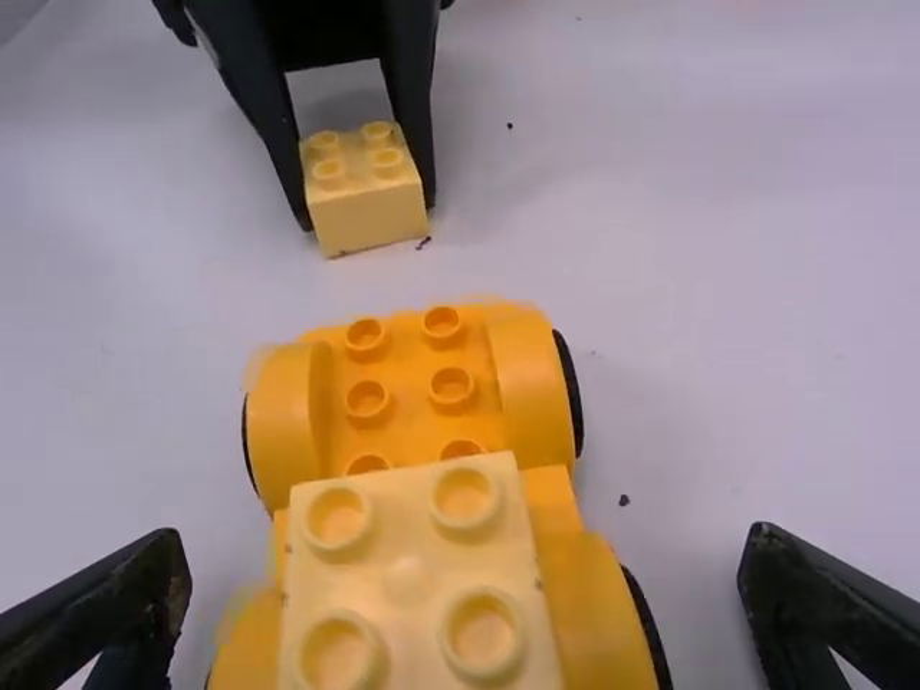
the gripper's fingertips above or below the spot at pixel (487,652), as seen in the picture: Above
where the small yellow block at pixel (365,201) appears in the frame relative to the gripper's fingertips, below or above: Above
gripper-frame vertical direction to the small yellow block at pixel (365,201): Up
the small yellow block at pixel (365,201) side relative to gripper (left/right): Left
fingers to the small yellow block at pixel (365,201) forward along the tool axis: 8.8 centimeters
